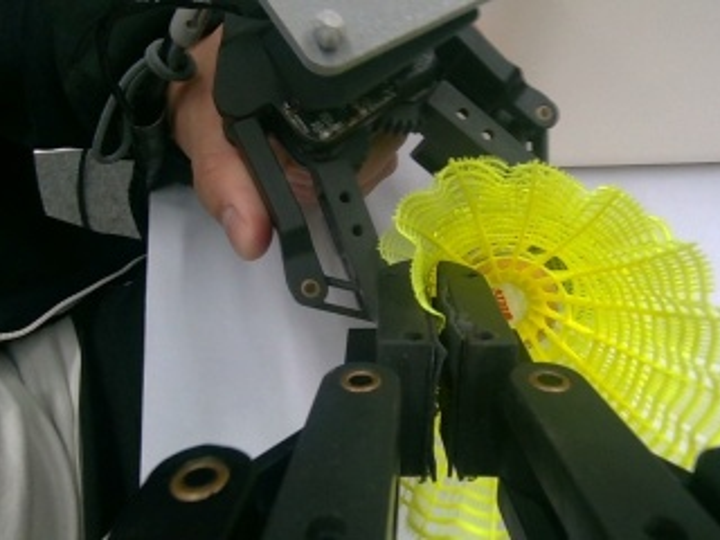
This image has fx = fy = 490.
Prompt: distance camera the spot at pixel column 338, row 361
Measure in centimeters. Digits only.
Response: 20.8

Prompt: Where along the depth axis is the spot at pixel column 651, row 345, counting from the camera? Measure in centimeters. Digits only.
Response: 9.9

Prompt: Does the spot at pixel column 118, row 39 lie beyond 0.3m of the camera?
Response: no

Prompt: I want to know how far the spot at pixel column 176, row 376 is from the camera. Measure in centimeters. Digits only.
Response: 20.2

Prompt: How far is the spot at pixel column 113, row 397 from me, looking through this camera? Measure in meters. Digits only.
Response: 0.280

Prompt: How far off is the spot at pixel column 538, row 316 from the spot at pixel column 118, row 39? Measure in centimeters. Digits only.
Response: 18.3

